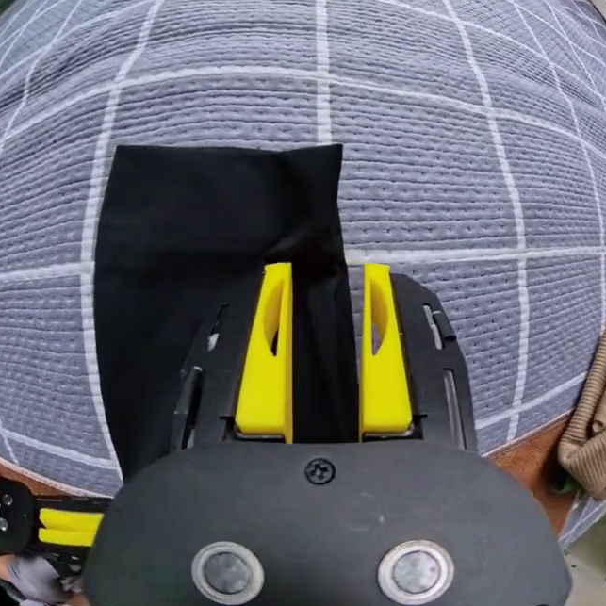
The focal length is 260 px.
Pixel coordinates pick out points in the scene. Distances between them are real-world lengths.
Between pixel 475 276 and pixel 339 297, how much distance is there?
111 mm

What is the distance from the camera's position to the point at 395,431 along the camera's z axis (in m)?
0.064

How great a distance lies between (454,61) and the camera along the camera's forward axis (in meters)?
0.166

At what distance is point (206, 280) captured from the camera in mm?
173

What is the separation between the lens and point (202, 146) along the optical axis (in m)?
0.162

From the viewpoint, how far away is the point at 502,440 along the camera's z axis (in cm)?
19.1

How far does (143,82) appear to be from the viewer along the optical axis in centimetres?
15.2

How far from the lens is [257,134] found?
0.534ft

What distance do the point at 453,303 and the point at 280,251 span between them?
0.132m

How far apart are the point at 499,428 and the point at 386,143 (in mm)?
270

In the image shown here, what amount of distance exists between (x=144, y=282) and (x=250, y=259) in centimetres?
7.8

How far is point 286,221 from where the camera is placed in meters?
0.170

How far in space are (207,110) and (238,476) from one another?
21.5 centimetres

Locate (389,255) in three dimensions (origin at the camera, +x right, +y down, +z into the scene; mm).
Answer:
(60, -32, 174)

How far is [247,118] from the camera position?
0.161 m

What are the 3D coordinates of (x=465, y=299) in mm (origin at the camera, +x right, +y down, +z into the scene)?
(123, 0, 178)

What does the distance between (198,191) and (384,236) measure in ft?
0.438

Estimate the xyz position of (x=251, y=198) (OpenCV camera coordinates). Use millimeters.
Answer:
(-36, -69, 168)
